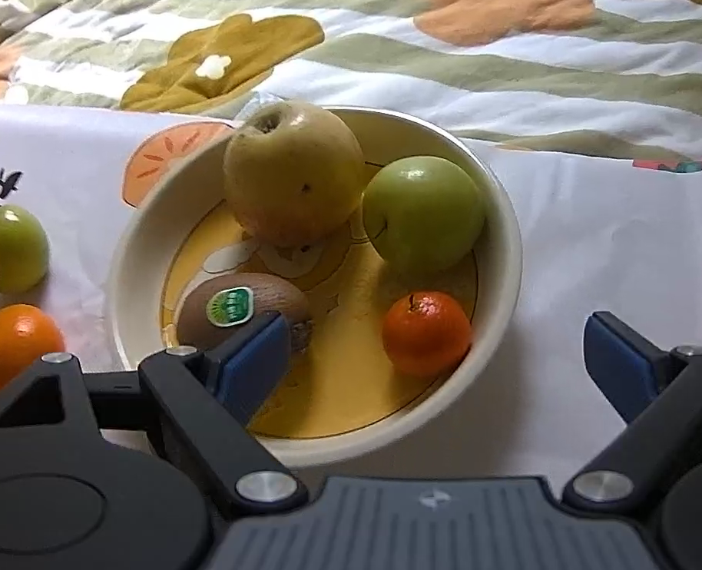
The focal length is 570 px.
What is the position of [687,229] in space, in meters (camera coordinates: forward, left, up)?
(0.259, -0.173, 0.024)

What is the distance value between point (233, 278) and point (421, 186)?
92 millimetres

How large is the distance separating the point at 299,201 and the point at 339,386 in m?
0.086

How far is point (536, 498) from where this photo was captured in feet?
0.192

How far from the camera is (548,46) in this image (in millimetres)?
639

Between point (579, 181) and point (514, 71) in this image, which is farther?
point (514, 71)

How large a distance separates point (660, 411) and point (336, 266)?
22.5 centimetres

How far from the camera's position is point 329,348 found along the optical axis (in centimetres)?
26.5

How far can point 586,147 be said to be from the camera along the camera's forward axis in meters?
0.528

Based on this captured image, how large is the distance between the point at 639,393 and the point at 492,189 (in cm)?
16.8

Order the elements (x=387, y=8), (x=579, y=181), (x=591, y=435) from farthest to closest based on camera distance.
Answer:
1. (x=387, y=8)
2. (x=579, y=181)
3. (x=591, y=435)

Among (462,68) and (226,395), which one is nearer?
(226,395)

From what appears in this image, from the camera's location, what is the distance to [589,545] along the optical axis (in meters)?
0.050

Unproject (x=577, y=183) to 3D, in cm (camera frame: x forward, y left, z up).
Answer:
(29.6, -12.5, 5.4)

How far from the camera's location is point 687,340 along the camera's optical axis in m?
0.231

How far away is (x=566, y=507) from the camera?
5.8 centimetres

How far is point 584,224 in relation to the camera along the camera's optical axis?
28.0 cm

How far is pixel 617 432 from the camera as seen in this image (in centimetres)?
22.1

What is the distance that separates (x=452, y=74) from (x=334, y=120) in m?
0.422

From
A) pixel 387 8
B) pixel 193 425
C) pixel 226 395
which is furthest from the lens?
pixel 387 8

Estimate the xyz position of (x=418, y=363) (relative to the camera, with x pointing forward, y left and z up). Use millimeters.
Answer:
(231, -27, -32)

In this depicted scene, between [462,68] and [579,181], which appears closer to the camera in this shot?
[579,181]

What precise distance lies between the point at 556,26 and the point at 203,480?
750mm
